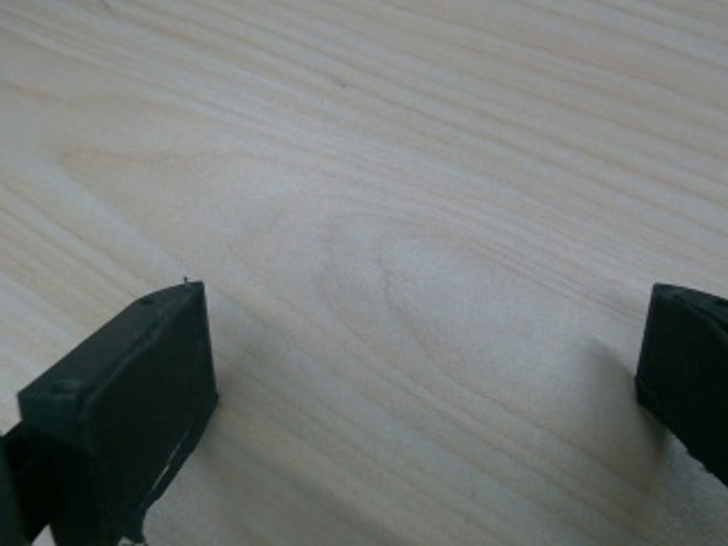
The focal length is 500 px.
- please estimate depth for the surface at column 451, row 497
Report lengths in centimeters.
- approximately 9.0 cm
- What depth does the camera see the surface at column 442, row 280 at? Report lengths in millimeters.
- approximately 111 mm
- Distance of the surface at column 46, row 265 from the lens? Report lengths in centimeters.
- approximately 11.6 cm
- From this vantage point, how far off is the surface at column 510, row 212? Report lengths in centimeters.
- approximately 11.9 cm
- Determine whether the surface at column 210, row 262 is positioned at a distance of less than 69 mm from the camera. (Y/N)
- N
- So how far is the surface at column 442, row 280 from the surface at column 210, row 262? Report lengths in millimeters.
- approximately 53 mm
